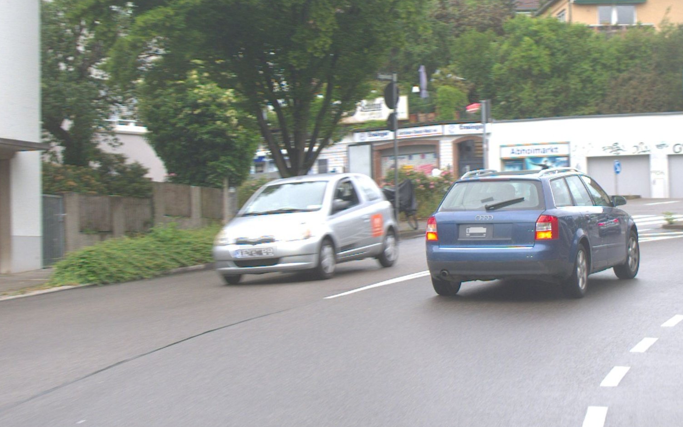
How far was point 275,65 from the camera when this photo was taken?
3197 cm

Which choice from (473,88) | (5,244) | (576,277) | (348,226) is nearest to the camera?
(576,277)

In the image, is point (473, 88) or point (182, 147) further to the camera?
point (473, 88)

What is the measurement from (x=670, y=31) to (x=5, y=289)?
4681cm

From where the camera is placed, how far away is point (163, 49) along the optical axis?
32859 mm

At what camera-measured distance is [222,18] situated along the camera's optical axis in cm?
2946

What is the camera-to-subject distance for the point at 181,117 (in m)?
42.1

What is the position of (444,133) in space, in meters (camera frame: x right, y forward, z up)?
(4.09, 62.17, 3.16)

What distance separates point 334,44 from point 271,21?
5.94 ft

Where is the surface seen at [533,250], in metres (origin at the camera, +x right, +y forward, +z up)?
(2.04, 16.68, -0.39)

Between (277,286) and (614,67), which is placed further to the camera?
(614,67)

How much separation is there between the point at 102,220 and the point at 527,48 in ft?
120

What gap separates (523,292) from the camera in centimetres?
1703

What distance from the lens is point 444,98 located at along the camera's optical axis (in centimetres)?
6287

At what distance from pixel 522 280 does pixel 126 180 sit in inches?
800

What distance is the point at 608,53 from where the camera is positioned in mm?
65519

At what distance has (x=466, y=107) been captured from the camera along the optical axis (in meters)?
62.0

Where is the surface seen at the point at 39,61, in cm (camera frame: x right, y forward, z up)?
(-579, 2981, 289)

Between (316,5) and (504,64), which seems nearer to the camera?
(316,5)

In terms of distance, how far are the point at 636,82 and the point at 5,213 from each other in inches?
1593

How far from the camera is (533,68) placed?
65.8m

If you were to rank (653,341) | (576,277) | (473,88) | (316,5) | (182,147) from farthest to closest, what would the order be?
(473,88) > (182,147) > (316,5) > (576,277) > (653,341)

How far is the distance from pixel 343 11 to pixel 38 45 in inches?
232
